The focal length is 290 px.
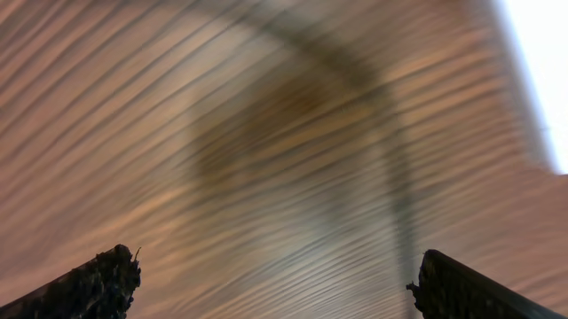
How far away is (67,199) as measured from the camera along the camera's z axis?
17.8 cm

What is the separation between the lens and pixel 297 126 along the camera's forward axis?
16.1cm

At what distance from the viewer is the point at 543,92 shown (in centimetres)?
13.1

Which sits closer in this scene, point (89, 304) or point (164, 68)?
point (89, 304)

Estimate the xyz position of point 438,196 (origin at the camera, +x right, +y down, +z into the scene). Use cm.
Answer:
(9.5, 2.3, 17.3)

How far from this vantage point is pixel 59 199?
0.583 feet

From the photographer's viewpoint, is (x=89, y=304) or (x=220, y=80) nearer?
(x=89, y=304)

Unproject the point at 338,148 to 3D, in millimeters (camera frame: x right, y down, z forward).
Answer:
(32, -6, 165)

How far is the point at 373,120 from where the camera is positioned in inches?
6.28

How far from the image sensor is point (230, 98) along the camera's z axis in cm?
15.7

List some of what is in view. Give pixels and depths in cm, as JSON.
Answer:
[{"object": "socket", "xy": [541, 70], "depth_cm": 12.7}]

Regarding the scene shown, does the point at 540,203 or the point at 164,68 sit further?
the point at 540,203

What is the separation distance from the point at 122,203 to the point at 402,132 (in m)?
0.173

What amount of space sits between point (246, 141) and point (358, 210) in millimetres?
80

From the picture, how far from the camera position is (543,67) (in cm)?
12.7

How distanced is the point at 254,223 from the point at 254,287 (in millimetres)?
50

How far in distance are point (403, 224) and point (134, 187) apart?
167 mm

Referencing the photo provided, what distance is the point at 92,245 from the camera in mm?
188
